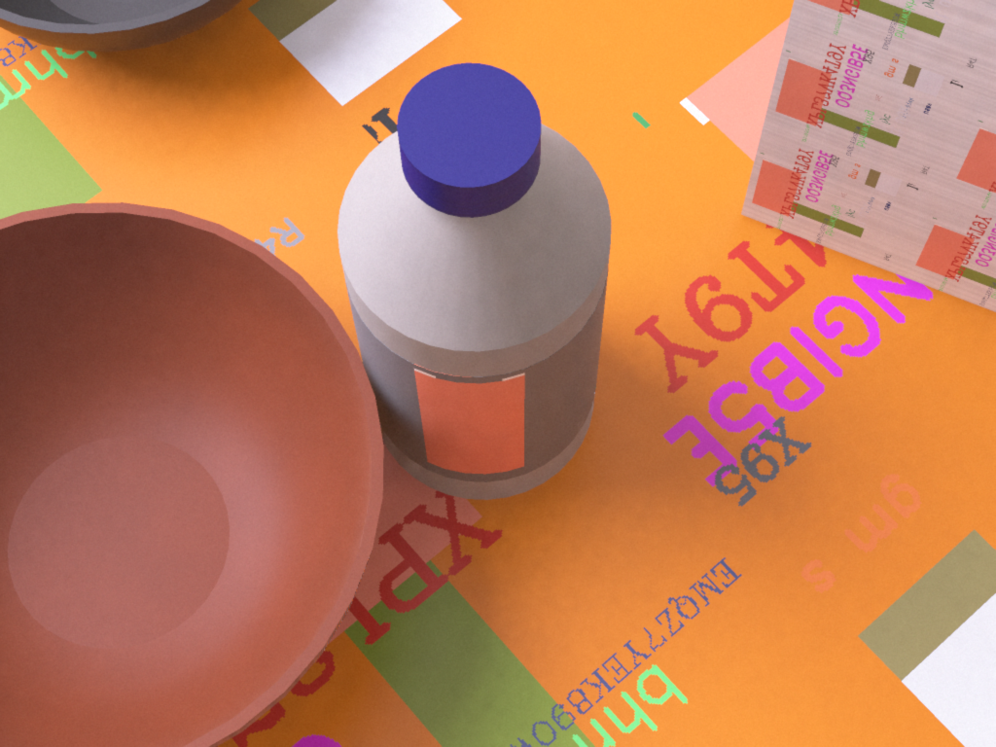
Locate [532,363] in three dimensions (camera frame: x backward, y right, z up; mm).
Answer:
(-398, 8, 2)

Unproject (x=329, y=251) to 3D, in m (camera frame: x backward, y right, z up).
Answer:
(-0.510, -0.050, 0.036)

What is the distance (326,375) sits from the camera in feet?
1.489

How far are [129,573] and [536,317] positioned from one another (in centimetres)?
15.4

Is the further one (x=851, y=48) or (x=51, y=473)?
(x=51, y=473)

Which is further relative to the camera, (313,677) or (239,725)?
(313,677)

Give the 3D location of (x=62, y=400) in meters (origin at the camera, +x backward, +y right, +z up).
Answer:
(-0.484, -0.123, -0.008)

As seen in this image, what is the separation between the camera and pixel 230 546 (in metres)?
0.470

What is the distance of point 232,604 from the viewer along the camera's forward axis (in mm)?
462

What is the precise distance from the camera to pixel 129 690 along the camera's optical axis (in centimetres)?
45.2

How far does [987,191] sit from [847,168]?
39 mm

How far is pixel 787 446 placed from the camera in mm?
484

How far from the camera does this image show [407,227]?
373 millimetres

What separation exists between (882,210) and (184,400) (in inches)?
8.00

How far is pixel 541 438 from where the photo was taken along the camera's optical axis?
44.6 cm

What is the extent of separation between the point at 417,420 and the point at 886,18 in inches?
5.92

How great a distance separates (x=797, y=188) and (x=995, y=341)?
0.243 feet

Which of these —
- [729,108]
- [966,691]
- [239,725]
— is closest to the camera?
[239,725]

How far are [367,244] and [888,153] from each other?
0.151 m

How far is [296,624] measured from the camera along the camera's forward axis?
443 millimetres

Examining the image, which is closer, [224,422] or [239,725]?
[239,725]

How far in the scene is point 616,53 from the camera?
1.758 ft

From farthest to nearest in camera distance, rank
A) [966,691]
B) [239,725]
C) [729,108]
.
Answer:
[729,108] → [966,691] → [239,725]
